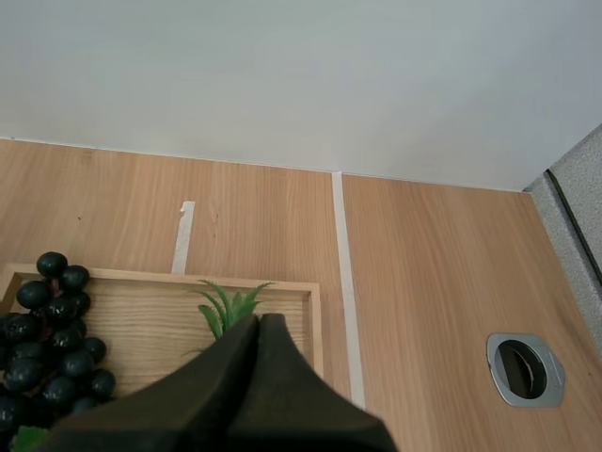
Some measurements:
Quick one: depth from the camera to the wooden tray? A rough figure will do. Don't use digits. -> Three hundred four millimetres.
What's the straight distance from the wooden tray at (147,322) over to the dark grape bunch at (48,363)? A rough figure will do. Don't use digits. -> Seventy-four millimetres.
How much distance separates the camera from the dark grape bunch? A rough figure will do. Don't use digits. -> Two hundred forty-three millimetres.
